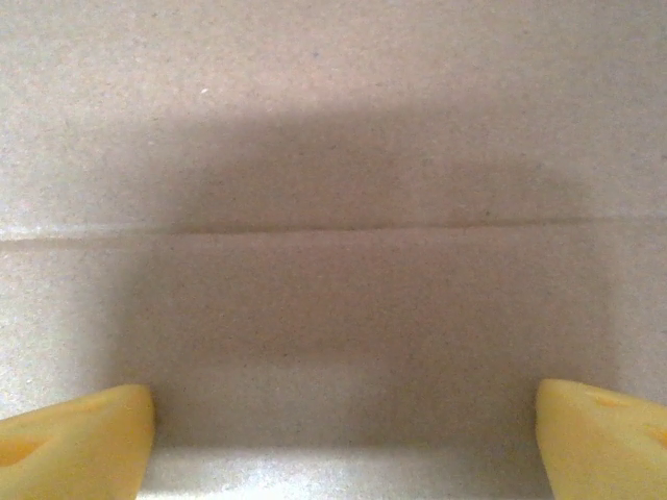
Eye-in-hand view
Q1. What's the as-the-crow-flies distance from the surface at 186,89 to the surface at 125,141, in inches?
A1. 0.7 in

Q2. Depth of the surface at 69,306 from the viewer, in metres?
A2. 0.099 m

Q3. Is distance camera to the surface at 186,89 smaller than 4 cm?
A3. no

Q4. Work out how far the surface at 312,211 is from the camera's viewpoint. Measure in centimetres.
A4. 9.6 cm

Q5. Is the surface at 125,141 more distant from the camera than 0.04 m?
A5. yes

